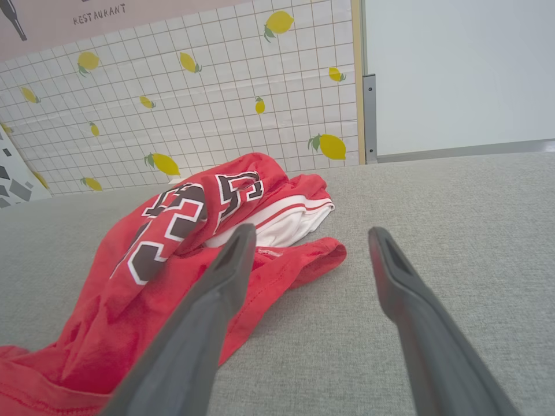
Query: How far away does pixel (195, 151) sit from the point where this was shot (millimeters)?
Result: Close to 983 millimeters.
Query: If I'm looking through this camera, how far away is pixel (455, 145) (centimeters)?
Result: Around 98.3 centimeters.
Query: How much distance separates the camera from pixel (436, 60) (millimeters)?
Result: 851 millimeters from the camera.
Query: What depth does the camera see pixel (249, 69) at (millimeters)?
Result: The camera is 810 millimeters from pixel (249, 69).
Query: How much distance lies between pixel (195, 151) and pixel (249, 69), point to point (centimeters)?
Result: Roughly 32.7 centimeters.
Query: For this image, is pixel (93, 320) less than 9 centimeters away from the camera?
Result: no
